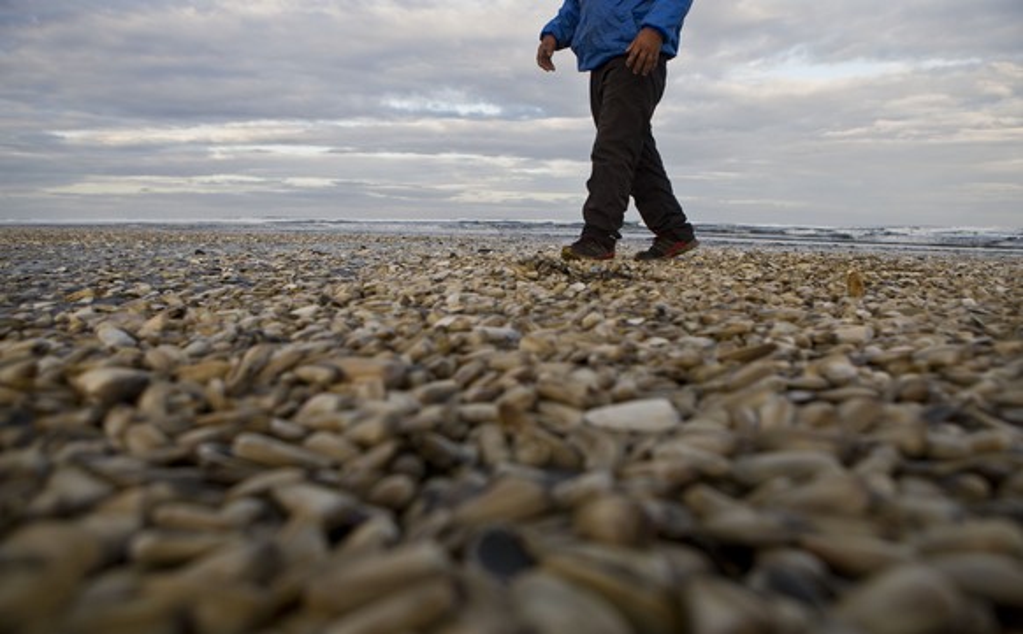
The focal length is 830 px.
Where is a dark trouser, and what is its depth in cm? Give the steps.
Position in the image: (628, 155)
Edges: (612, 244), (621, 58)
Span in pixels = √((621 - 612)² + (244 - 58)²) = 186 px
Actual span ≈ 80.0 cm
Depth = focal length · actual span / span in pixels = 830 · 80.0 / 186 = 357.0 cm
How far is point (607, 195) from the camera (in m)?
3.54
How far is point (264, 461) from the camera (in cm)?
148.5
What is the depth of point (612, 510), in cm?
131.3
